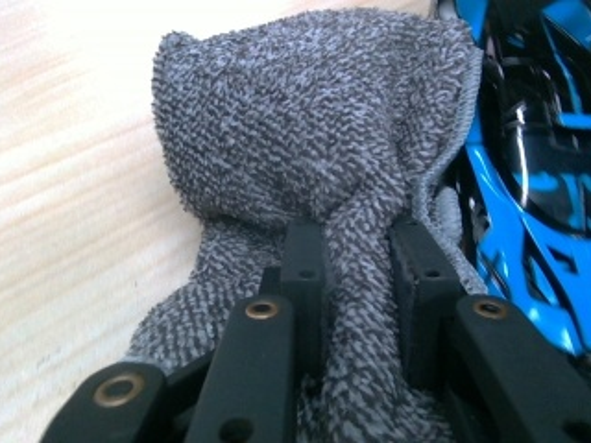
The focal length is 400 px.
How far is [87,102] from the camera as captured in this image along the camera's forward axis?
155 millimetres

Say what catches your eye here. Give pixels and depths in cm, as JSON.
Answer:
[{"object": "bunched grey terry cloth", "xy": [320, 130], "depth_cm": 8.8}]

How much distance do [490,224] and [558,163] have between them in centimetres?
3.0

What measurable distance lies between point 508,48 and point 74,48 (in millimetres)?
168

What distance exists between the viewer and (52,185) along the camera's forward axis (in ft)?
0.450

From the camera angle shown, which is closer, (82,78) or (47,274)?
(47,274)

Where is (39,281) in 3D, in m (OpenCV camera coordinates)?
(-0.075, 0.018, 0.121)

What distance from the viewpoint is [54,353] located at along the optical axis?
111mm

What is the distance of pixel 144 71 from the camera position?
0.540 ft

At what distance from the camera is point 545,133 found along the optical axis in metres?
0.111

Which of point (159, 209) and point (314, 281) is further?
point (159, 209)

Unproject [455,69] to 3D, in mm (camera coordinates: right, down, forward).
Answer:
(39, -38, 97)

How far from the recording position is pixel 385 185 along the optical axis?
0.087 metres

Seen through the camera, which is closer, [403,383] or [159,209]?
[403,383]

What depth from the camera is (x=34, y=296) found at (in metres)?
0.118

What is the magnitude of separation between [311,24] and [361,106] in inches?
1.09

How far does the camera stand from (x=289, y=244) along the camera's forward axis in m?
0.082
